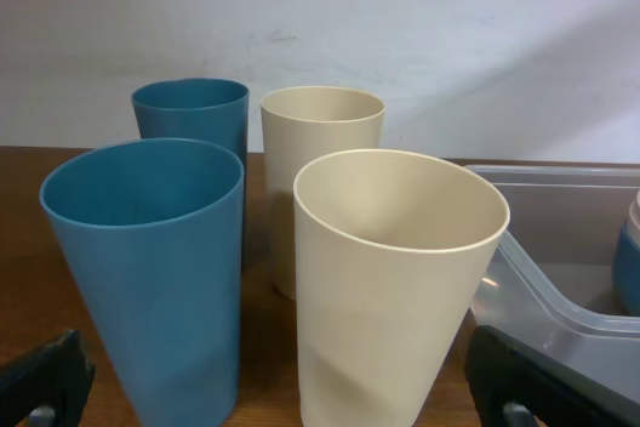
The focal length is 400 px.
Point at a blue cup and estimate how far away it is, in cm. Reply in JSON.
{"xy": [142, 200], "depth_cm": 23.0}
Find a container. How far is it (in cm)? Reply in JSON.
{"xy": [546, 300], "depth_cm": 22.0}
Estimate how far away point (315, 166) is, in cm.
19.1
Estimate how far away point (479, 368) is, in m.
0.09
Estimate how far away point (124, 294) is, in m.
0.17
